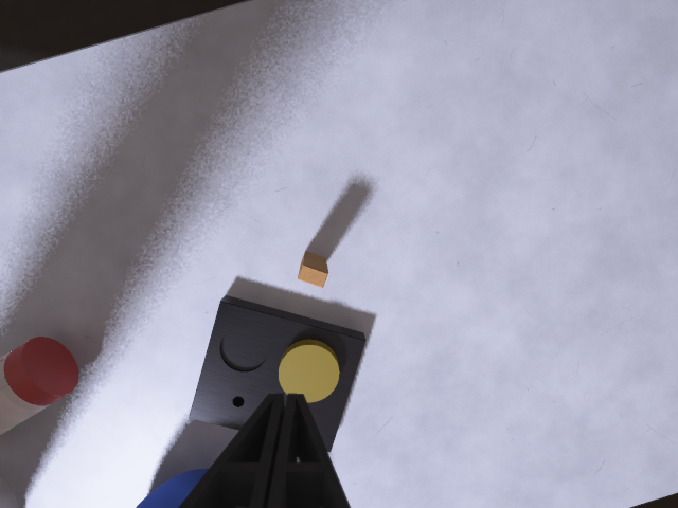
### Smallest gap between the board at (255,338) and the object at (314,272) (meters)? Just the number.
0.04

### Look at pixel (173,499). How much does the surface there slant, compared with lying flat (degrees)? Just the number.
87

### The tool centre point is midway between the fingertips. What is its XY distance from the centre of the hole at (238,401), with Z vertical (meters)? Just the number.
0.13

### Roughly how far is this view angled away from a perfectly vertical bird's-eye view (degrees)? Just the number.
9

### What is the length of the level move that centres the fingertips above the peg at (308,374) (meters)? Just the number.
0.09

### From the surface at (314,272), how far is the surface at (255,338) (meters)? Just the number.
0.09

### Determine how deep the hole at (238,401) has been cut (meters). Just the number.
0.01

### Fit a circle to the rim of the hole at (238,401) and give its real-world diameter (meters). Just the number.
0.01

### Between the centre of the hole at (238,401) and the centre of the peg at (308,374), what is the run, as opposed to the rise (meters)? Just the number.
0.06

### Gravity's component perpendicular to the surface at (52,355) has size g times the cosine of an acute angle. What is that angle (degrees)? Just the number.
90

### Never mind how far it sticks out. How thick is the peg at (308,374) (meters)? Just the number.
0.05

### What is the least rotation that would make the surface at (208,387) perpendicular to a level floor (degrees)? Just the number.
90

